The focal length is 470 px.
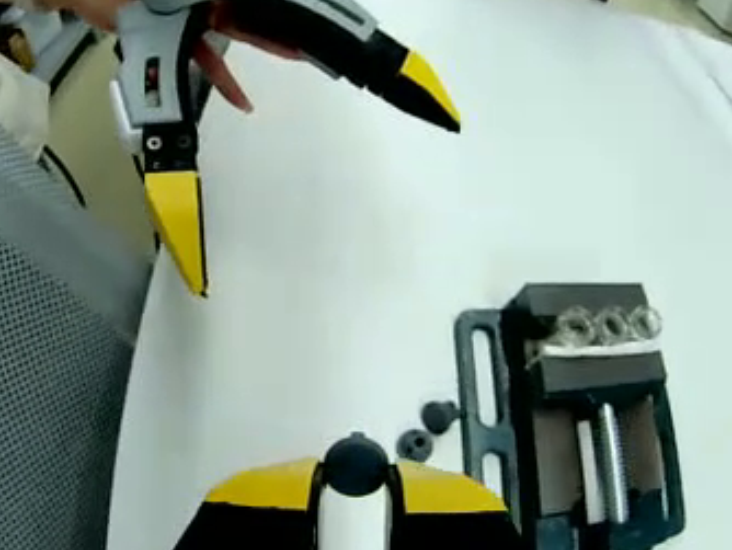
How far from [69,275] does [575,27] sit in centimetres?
59.2

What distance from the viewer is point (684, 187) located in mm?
346

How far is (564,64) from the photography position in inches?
16.75

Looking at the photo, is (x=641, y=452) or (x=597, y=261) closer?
(x=641, y=452)

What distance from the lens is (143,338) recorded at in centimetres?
24.5

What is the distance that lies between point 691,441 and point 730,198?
0.851 feet

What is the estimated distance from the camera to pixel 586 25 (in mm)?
490

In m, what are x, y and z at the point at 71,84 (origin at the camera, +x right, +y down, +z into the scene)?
(-1.189, -0.753, 1.484)

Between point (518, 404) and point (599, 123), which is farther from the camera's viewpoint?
point (599, 123)

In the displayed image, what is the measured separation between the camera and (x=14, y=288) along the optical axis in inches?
7.65

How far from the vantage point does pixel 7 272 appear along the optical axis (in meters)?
0.191

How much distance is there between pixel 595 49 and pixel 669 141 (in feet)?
0.521

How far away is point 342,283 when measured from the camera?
0.898 feet

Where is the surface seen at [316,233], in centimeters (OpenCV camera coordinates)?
(-3.1, -2.6, 29.1)

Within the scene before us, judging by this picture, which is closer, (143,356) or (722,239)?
(143,356)

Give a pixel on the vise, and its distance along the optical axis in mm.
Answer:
(584, 408), 212 mm

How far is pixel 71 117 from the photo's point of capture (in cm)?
137.8

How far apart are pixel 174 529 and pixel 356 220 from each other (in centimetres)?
21.4
